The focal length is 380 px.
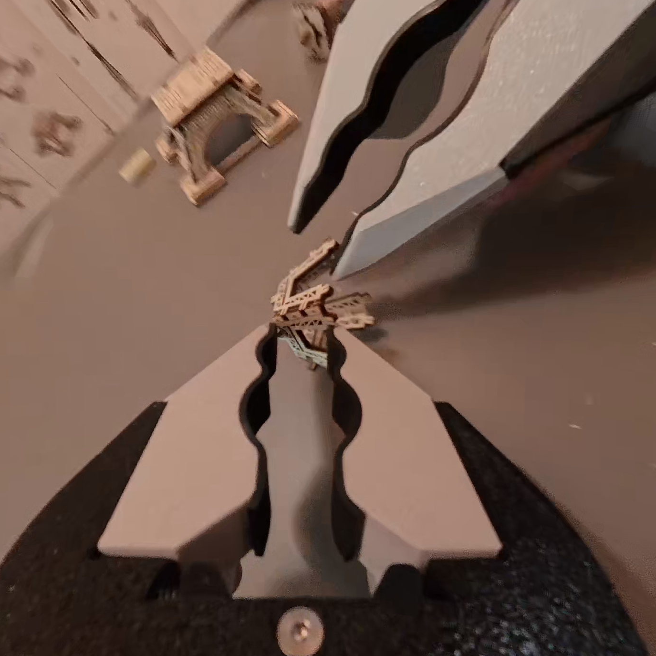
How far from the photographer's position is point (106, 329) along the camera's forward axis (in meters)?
0.229

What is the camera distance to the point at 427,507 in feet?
0.226

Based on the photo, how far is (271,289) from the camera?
20.1 centimetres

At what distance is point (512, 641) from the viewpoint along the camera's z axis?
47mm

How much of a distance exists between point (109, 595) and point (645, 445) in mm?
148

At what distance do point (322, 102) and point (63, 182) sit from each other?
0.286 m

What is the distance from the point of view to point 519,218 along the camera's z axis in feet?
0.569

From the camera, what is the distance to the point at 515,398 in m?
0.140

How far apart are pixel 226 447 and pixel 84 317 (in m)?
0.215

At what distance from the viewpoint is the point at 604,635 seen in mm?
51

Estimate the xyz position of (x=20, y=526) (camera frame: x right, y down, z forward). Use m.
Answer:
(-0.165, 0.107, 0.183)

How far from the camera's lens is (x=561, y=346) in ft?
0.472

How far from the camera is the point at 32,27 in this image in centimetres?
29.0

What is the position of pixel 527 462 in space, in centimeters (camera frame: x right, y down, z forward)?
(6.6, 4.6, 12.9)

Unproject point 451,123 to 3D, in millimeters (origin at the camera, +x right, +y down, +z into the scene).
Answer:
(34, -56, 118)
